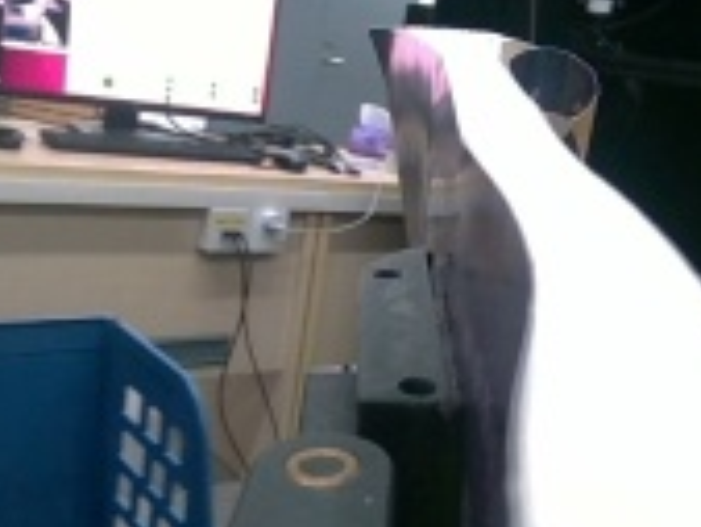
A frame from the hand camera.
**Find the depth of the spot at pixel (425, 429).**
0.09m

**Tell me which of the spot at pixel (105, 259) and the spot at pixel (80, 130) sits nearer to the lens.**
The spot at pixel (105, 259)

**How far is the spot at pixel (425, 491) from where the picture was taken?**
0.09m

**I wonder if the spot at pixel (250, 143) is further away from the camera than the spot at pixel (93, 205). Answer yes or no.**
Yes

**How far away does the spot at pixel (296, 371) sit from the point where this was shot?**
1.94m

**What is the true 3D distance from the spot at pixel (425, 429) to the spot at pixel (93, 205)?**
1.58m

